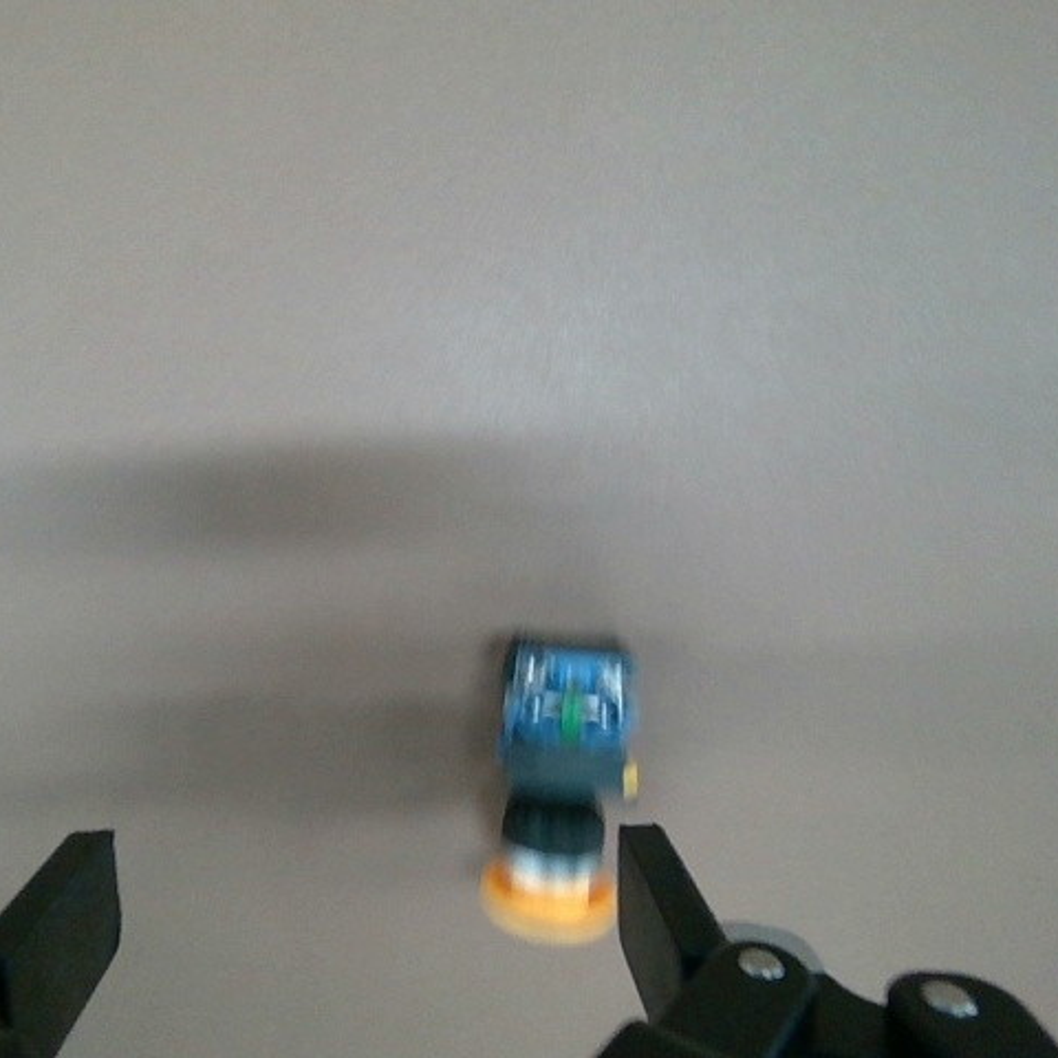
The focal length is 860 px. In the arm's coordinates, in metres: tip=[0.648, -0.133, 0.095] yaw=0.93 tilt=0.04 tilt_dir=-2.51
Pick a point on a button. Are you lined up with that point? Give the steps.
Button: pixel (552, 900)
Going straight down, the gripper lands at: (398, 697)
Error right in the image ≈ 0.043 m
Error up in the image ≈ -0.048 m
Image right, in the arm's axes = (cos(yaw), sin(yaw)) = (cos(0.93), sin(0.93)) = (0.598, 0.802)
Image up, in the arm's axes = (-sin(yaw), cos(yaw)) = (-0.802, 0.598)
Move = error right × image right + error up × image up = 0.043 × (0.598, 0.802) + (-0.048) × (-0.802, 0.598) = (0.064, 0.006) m
Goal = tip + move = (0.648, -0.133) + (0.064, 0.006) = (0.712, -0.127) m
Length of the move = √(0.064² + 0.006²) = 0.064 m
Lined up (within 0.02 m)? 0.064 ≥ 0.02, so no
